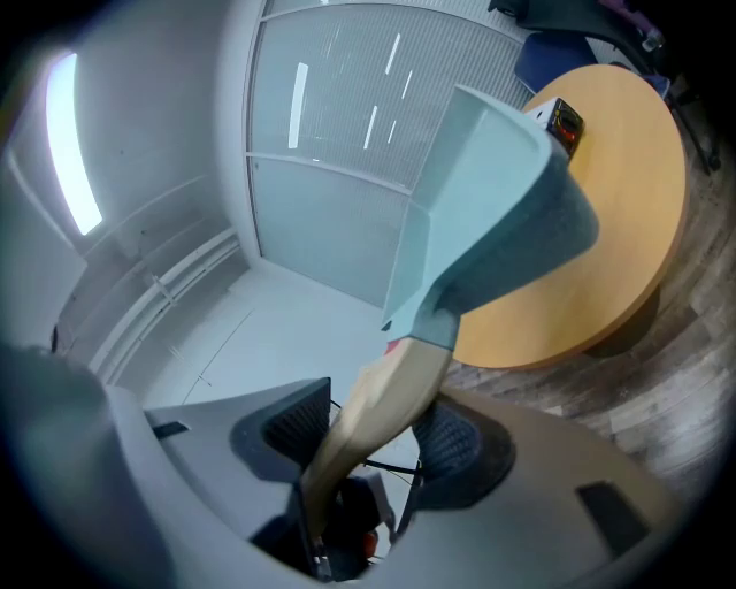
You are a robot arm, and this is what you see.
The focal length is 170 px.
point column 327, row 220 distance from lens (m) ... 1.24
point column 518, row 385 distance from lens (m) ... 0.75
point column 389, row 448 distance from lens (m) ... 1.13
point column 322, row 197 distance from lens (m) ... 1.12
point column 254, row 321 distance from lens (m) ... 1.51
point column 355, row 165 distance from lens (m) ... 0.93
